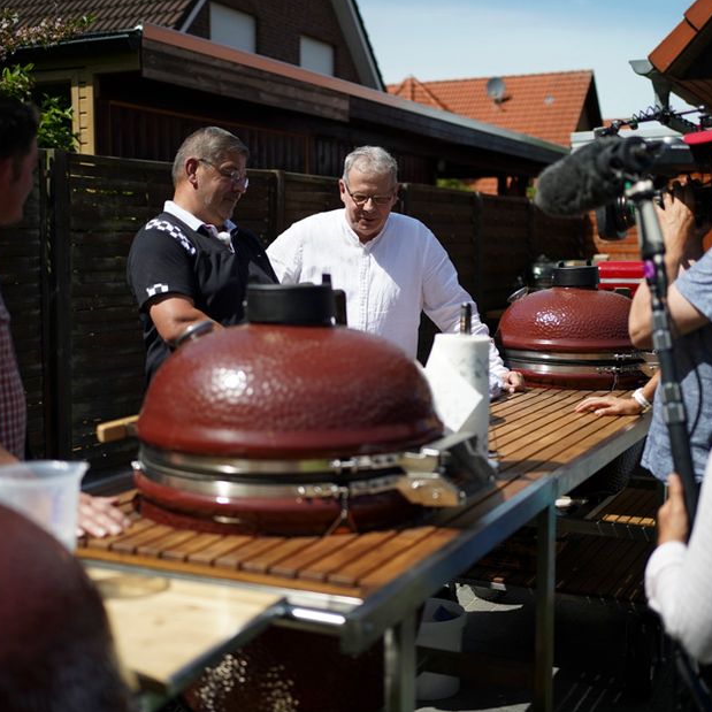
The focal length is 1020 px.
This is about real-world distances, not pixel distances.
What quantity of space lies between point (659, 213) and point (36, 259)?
415 centimetres

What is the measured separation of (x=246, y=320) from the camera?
2.17 metres

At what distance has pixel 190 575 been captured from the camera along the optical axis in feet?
5.94

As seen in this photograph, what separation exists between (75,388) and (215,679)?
4249 millimetres

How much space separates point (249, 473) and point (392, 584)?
1.15 feet

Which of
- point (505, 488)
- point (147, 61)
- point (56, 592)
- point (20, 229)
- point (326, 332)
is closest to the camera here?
point (56, 592)

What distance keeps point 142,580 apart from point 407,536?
529 millimetres

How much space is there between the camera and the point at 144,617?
1590 mm

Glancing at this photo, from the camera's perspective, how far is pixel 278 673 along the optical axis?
6.92ft

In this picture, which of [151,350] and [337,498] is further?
[151,350]

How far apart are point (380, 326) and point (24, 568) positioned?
10.5 ft

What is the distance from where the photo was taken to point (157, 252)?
10.9ft

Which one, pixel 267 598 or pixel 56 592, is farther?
pixel 267 598

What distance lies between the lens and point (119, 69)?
30.2 ft

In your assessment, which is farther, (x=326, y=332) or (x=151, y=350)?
(x=151, y=350)

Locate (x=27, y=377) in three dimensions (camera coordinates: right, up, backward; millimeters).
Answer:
(-1894, -126, -5861)

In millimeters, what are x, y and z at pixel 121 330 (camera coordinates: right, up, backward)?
(-1488, 160, -6454)

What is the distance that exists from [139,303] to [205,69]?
271 inches

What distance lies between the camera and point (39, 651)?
42.6 inches

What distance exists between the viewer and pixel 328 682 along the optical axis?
2136 millimetres

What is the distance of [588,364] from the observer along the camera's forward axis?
12.9 ft

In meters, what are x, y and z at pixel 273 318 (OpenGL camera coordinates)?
(-0.17, 0.08, -2.08)

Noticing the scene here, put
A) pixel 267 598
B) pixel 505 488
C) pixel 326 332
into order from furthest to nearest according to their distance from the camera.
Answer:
pixel 505 488 > pixel 326 332 > pixel 267 598
